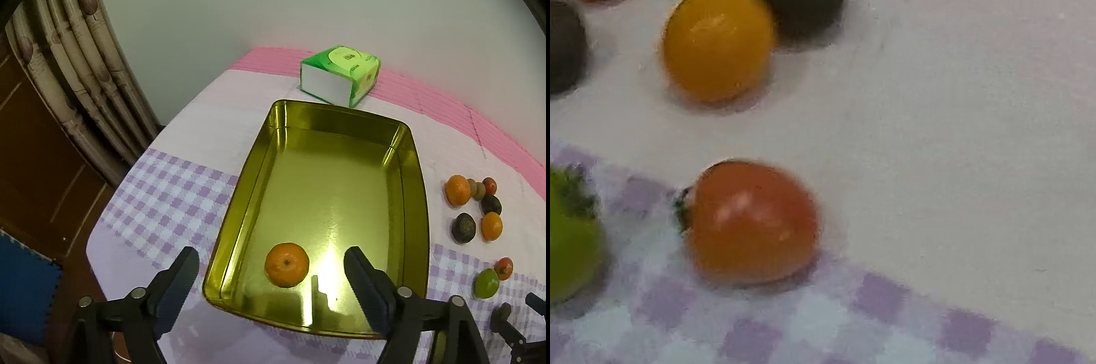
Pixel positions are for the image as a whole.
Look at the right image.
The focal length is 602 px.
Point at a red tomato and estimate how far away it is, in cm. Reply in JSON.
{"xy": [754, 222], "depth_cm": 14.8}
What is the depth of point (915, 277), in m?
0.167
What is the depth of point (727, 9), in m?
0.174
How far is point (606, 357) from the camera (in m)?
0.160
